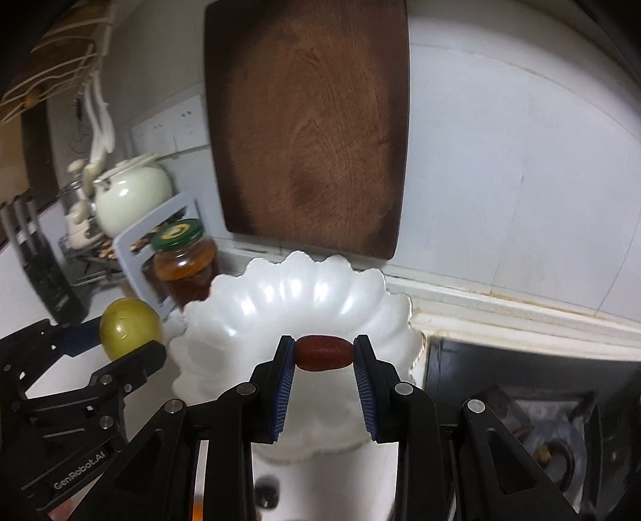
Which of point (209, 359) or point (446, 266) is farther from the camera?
point (446, 266)

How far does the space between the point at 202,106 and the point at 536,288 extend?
579 mm

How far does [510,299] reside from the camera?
297 mm

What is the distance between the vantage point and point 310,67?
196 millimetres

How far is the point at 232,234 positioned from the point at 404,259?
0.30 meters

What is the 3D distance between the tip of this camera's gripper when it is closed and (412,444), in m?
0.08

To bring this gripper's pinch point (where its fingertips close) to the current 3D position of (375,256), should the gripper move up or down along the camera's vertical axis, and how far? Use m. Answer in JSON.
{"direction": "up", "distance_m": 0.061}

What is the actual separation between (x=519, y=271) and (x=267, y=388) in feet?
1.16

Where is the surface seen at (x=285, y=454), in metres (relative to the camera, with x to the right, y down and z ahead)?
(-0.031, 0.145, 0.161)

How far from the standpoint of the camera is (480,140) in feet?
0.66

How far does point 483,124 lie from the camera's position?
0.19m

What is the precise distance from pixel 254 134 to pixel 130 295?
37.0 cm

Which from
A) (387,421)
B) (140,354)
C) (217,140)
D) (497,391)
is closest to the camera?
(387,421)

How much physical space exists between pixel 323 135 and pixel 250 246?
0.830ft

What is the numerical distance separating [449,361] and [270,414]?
0.28 m

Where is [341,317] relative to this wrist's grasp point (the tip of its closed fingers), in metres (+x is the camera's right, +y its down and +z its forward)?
(0.023, 0.022, 0.215)

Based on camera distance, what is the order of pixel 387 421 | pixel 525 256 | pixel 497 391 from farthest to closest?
pixel 525 256 > pixel 497 391 > pixel 387 421

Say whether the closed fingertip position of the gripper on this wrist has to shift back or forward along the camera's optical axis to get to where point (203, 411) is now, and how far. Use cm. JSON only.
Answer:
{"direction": "back", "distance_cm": 6.4}

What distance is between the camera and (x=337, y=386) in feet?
0.86

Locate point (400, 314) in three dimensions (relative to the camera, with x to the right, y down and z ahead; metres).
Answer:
(0.091, 0.047, 0.283)

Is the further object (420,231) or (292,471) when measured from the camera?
(420,231)

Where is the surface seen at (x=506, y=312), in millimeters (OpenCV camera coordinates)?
(276, 56, 297)

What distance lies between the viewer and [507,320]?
0.30 m

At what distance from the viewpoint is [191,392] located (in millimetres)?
207

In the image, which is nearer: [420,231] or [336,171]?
[336,171]

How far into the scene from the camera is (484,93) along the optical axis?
0.17m

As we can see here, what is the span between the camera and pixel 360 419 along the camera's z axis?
0.694ft
